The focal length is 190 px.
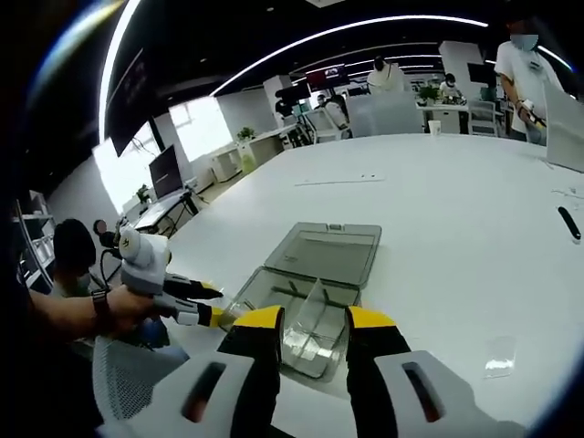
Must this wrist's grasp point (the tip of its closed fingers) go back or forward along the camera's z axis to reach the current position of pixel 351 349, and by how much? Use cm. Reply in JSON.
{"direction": "back", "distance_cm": 5.5}

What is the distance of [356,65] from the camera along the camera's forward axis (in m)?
4.326

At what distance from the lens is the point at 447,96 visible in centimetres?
221.2

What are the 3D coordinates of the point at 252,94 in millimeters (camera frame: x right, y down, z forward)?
(-1816, -4223, 5114)

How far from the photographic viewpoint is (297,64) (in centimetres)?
434.0

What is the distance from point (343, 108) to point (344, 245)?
2586 millimetres

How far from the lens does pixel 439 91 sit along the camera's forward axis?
7.303ft

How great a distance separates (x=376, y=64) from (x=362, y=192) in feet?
7.410

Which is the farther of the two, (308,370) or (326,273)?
(326,273)

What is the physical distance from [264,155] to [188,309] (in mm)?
4229

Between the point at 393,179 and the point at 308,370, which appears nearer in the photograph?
the point at 308,370

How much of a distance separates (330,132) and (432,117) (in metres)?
1.446

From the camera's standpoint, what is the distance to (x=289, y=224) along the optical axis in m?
0.460

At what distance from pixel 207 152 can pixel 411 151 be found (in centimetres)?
505.1

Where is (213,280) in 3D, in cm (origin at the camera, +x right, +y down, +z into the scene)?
(-20.3, 12.4, 36.6)

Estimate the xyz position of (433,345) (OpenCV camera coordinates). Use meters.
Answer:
(0.143, 0.139, 0.150)

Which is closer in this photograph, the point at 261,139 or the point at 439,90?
the point at 439,90

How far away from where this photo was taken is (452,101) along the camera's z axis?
214.4 cm

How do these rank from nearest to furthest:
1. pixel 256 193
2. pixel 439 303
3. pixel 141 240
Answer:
pixel 141 240 → pixel 439 303 → pixel 256 193

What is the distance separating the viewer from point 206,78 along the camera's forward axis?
315.3 cm

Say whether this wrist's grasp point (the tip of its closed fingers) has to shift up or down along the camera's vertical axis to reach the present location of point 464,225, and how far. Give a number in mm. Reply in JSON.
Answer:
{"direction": "up", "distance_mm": 50}

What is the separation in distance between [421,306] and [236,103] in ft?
20.807

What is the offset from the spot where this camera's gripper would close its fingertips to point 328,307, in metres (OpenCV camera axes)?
(0.018, 0.060, 0.120)

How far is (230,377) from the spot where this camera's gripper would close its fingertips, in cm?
9.3

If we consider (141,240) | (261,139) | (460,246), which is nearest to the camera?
(141,240)

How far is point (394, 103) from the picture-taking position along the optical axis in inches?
36.56

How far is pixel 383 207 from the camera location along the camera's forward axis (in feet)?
1.309
